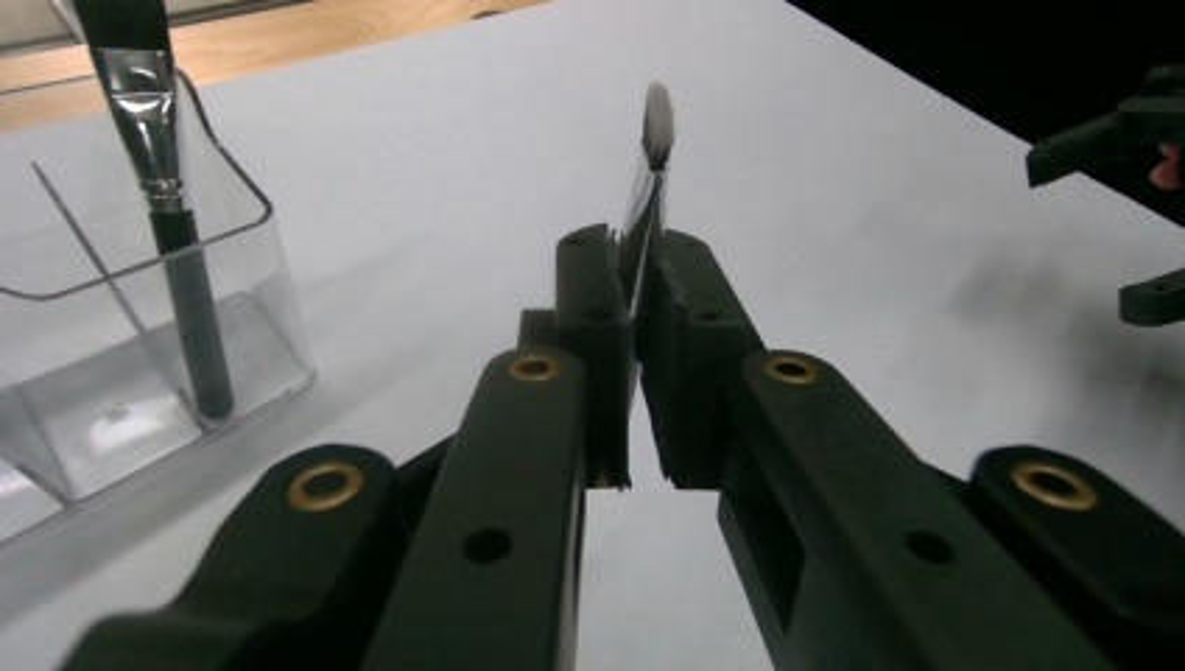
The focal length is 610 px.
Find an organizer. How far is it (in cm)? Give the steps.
Position in the image: (102, 412)
Edge pixels: (55, 127), (163, 456)
Size in pixels = √((163 − 55)² + (456 − 127)²) = 346 px
Real size ≈ 10.6 cm
Distance from the camera = focal length × real size / size in pixels = 610 × 10.6 / 346 = 18.7 cm
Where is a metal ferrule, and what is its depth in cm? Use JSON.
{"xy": [132, 71], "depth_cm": 16.7}
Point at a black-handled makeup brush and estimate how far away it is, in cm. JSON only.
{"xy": [138, 110], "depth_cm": 17.0}
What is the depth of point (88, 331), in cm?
15.3
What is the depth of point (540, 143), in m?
0.356
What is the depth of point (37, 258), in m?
0.188
